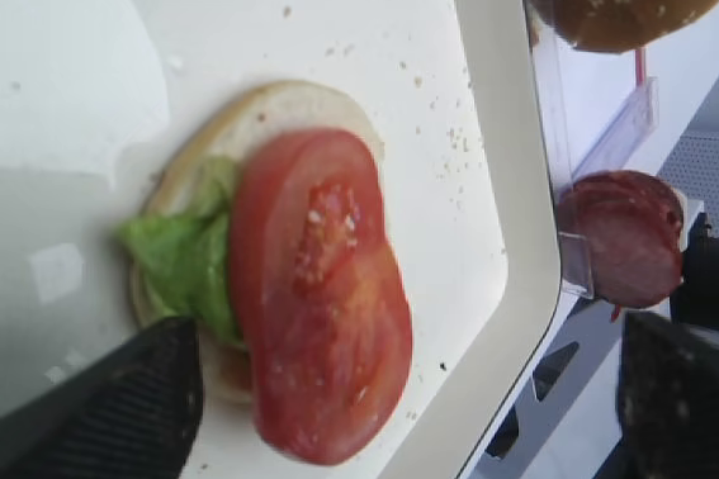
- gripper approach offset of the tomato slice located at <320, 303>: 3.5 cm
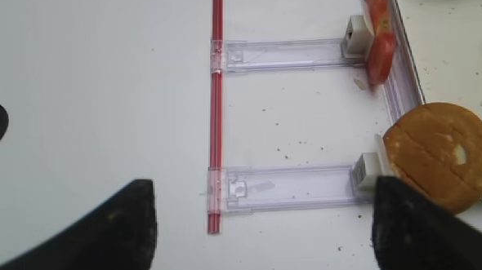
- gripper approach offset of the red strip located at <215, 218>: 17.1 cm
